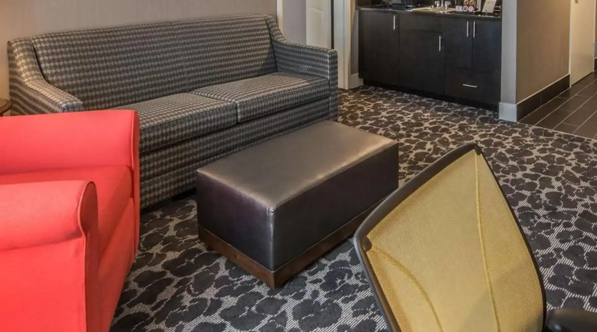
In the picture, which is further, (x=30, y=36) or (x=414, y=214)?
(x=30, y=36)

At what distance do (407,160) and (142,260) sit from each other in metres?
1.84

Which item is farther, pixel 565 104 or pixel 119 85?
pixel 565 104

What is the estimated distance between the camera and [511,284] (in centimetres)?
102

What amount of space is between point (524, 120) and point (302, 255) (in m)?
3.02

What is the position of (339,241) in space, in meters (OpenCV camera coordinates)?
(0.19, 0.33, 2.60)

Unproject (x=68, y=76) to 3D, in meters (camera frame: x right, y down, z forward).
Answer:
(-1.30, -0.51, 3.40)

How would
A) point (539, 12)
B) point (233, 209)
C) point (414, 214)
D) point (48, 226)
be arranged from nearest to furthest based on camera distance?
point (414, 214) < point (48, 226) < point (233, 209) < point (539, 12)

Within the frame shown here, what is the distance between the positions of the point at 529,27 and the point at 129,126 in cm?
362

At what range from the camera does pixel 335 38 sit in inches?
231

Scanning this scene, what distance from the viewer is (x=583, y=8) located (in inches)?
230

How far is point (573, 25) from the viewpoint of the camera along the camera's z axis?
5.61 m

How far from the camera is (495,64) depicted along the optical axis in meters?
4.76

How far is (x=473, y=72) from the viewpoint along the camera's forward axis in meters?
4.93

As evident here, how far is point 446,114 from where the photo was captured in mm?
4896

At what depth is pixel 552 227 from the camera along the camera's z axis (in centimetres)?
276

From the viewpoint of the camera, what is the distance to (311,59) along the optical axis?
4.17 meters

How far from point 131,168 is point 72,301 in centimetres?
84

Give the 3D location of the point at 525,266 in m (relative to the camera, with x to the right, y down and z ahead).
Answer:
(0.42, 0.19, 1.06)

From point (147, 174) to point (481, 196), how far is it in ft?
7.80

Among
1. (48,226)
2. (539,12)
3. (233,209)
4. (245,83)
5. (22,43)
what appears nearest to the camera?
(48,226)

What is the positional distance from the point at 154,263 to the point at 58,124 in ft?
2.37

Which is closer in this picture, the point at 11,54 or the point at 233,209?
the point at 233,209
